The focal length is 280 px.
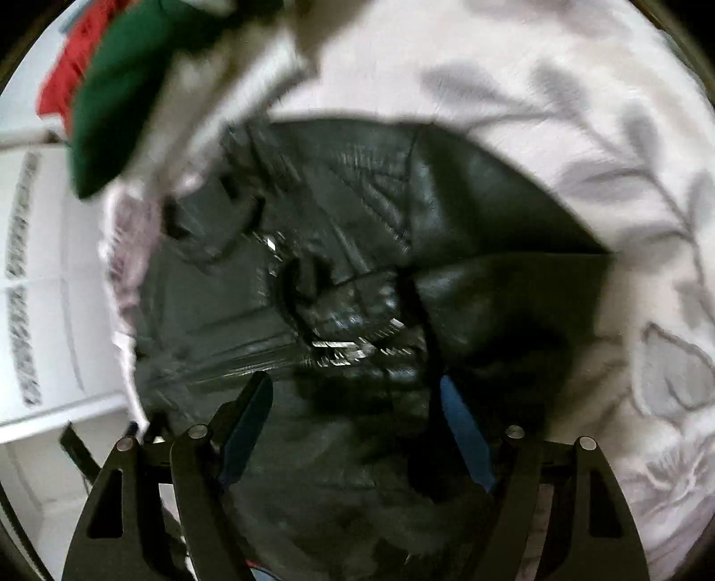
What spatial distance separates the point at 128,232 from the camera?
399 millimetres

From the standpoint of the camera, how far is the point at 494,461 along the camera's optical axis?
0.202 ft

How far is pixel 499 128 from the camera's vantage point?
13.0 centimetres

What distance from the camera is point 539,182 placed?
0.124 meters

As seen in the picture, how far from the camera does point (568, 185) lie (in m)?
0.115

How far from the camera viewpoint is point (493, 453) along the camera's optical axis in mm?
64

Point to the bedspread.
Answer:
(581, 111)

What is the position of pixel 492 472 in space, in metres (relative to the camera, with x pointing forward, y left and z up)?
(0.059, -0.038, -0.048)

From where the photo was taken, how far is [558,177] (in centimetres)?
11.7

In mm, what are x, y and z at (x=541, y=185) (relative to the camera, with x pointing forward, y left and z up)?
(123, -109, 67)

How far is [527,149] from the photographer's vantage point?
123mm
